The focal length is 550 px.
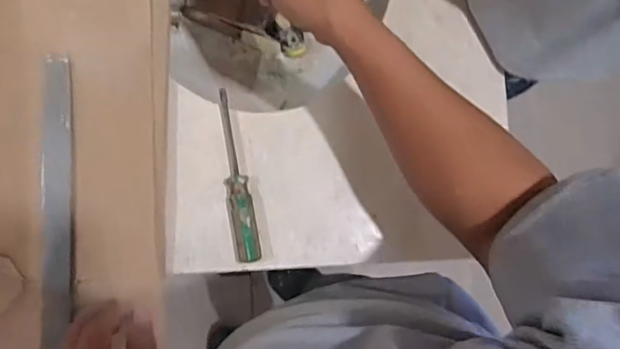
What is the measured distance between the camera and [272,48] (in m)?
0.722

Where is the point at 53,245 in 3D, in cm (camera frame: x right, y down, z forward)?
(-25.6, 7.0, 55.3)

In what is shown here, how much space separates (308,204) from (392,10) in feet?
0.769

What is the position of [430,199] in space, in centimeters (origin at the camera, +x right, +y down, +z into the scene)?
(10.0, 2.0, 46.1)

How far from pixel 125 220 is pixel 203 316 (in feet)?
2.826

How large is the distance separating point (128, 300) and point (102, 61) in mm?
245

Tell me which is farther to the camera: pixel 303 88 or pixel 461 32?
pixel 303 88

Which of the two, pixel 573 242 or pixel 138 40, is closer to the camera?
pixel 573 242

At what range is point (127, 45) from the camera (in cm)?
57.5

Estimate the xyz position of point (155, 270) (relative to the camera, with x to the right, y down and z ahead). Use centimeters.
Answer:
(-15.4, 9.6, 55.1)

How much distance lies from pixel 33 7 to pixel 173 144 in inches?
7.81

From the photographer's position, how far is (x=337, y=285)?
0.599 metres

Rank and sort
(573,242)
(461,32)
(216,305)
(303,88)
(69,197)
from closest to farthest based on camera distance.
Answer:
(573,242) → (69,197) → (461,32) → (303,88) → (216,305)

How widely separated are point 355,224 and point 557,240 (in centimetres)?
27.0

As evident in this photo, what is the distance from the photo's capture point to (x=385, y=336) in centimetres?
37.9

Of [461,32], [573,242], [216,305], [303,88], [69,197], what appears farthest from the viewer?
[216,305]

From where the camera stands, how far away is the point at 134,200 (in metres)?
0.555

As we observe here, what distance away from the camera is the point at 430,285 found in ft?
1.948

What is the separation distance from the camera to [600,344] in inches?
8.83

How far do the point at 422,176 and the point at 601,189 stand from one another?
14.4cm

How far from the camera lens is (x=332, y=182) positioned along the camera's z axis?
595 mm

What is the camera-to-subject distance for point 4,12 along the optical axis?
22.05 inches

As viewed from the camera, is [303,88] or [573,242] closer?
[573,242]
